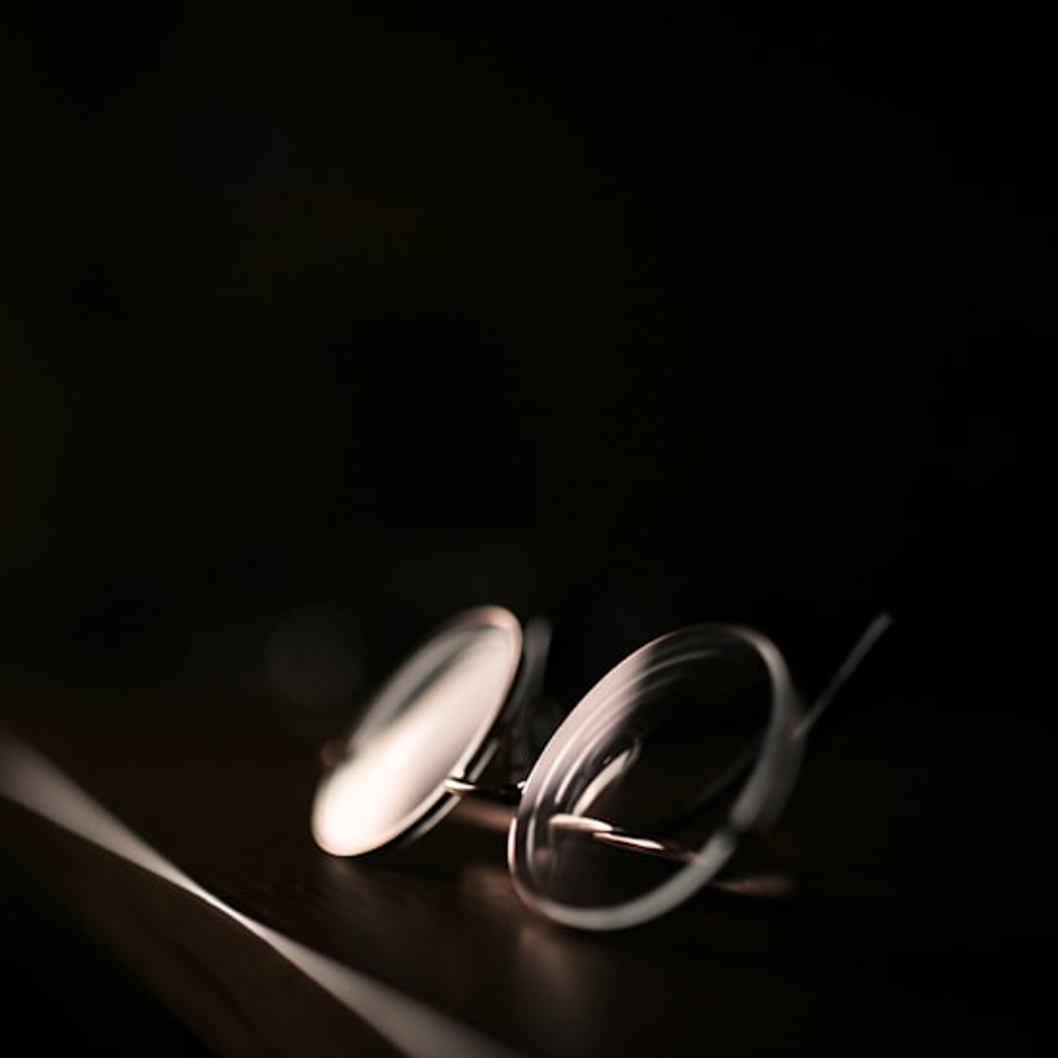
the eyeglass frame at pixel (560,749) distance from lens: 35.5 cm.
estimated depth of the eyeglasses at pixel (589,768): 35.2 cm.
